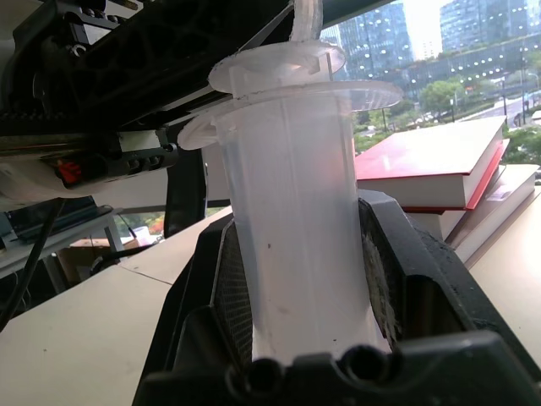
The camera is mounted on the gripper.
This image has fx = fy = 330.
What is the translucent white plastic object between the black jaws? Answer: It is a large plastic syringe.
How far is pixel column 232, row 330 from the barrel at pixel column 296, row 228, in cm? Answer: My estimate is 2.7 cm.
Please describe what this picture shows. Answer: A black gripper holds a large translucent white plastic syringe above a pale table, with a stack of books on the right and a window looking out on trees and tall buildings.
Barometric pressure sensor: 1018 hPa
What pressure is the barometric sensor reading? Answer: The barometric sensor reads 1018 hPa.
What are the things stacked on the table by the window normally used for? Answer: They look like books, which are normally used for reading.
